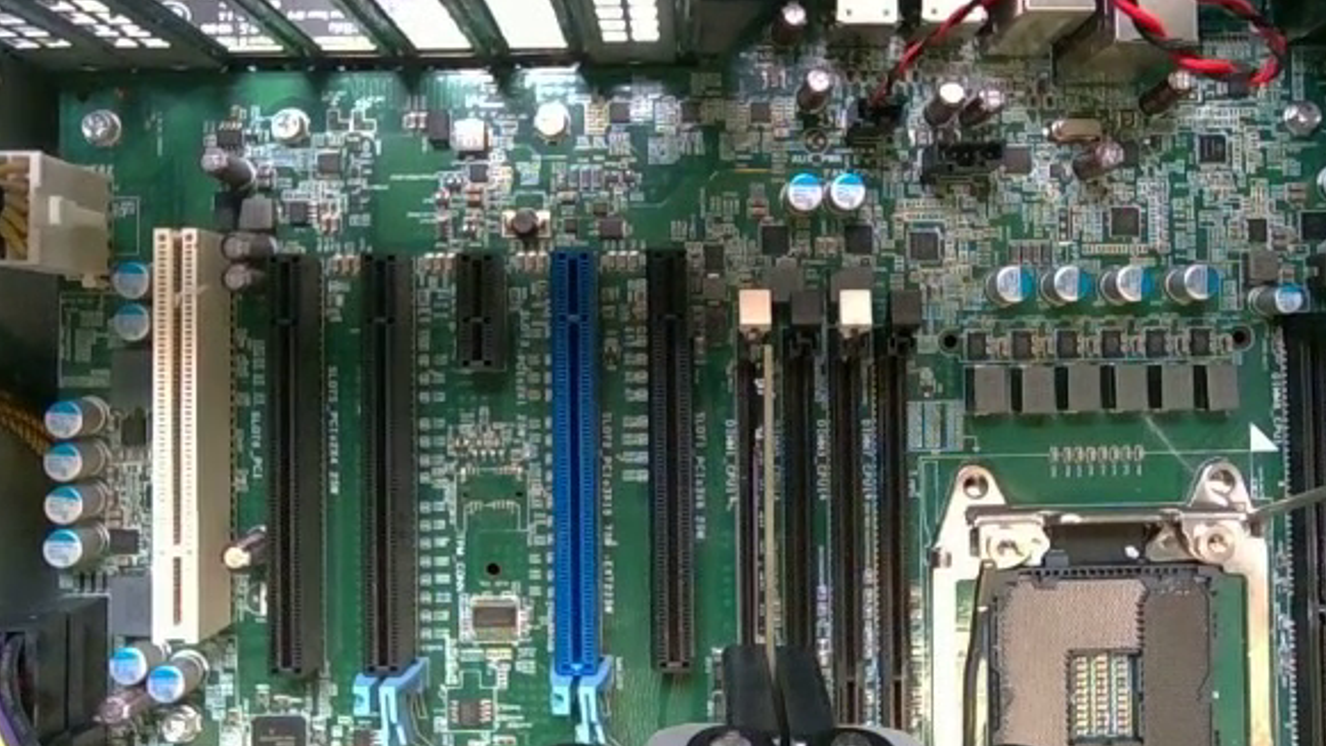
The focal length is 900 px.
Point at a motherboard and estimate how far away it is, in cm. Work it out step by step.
Location: (528, 391)
Opposite edges: (60, 469), (1287, 432)
Apparent size = sqrt((1287 - 60)**2 + (469 - 432)**2) = 1228 px
True size ~ 26.9 cm
Depth = focal length * true size / apparent size = 900 * 26.9 / 1228 = 19.7 cm
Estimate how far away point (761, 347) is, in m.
0.195
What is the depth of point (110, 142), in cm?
19.8
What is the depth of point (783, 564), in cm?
19.8
